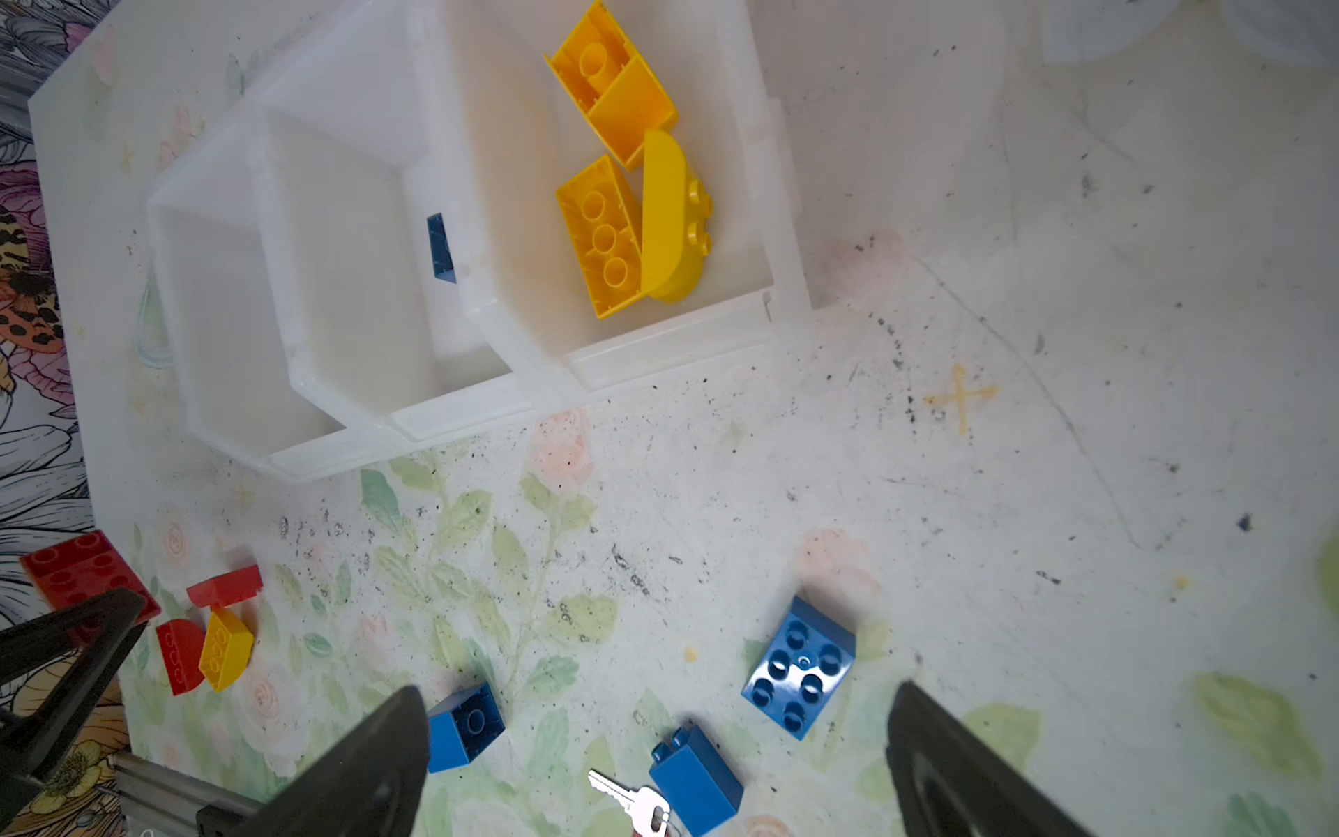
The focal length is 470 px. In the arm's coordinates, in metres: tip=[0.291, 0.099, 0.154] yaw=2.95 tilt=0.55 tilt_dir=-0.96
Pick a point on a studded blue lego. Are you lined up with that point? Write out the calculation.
Studded blue lego: pixel (802, 669)
Where the gripper would land: (782, 523)
Offset right in the image: about 0.014 m
Offset up in the image: about -0.055 m
Image right, in the arm's axes = (cos(yaw), sin(yaw)) = (cos(2.95), sin(2.95)) = (-0.982, 0.190)
Image up, in the arm's axes = (-sin(yaw), cos(yaw)) = (-0.190, -0.982)
Move = offset right * image right + offset up * image up = 0.014 * (-0.982, 0.190) + (-0.055) * (-0.190, -0.982) = (-0.003, 0.057) m
New position = tip + move = (0.291, 0.099) + (-0.003, 0.057) = (0.288, 0.156) m
Length of the move = sqrt((-0.003)^2 + 0.057^2) = 0.057 m
Lined up (within 0.02 m)? 0.057 >= 0.02, so no
